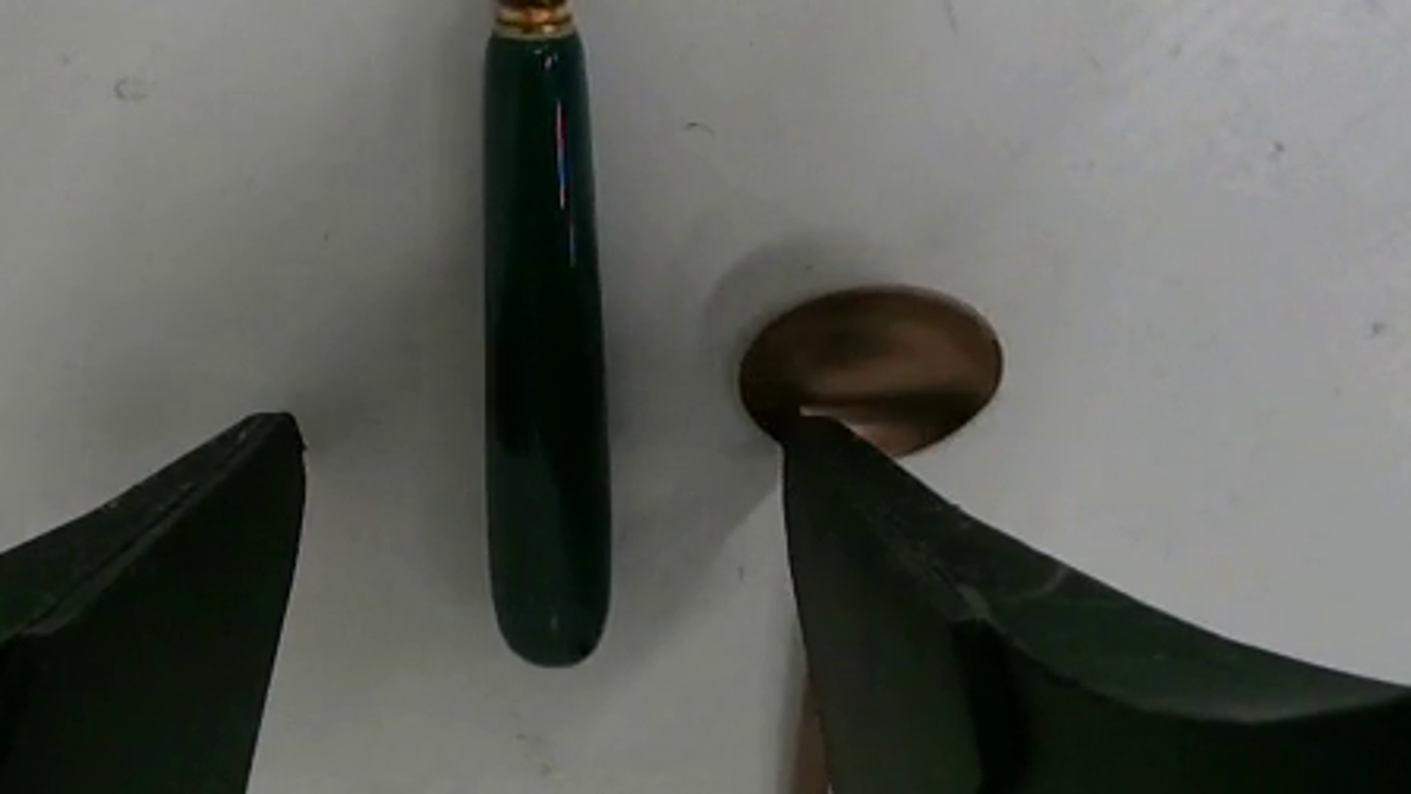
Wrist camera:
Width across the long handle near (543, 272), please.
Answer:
13 mm.
